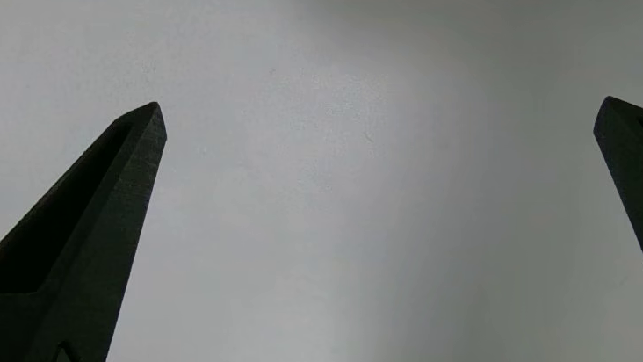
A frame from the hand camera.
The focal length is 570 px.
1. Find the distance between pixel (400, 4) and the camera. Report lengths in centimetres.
I'd say 20.4 cm.
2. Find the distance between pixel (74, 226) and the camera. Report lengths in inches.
About 3.6 in from the camera.
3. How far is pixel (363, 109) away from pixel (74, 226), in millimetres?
144 mm
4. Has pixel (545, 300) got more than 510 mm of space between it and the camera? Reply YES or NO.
NO
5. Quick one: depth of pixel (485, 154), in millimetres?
220 mm, roughly.
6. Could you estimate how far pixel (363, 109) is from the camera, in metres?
Approximately 0.219 m.
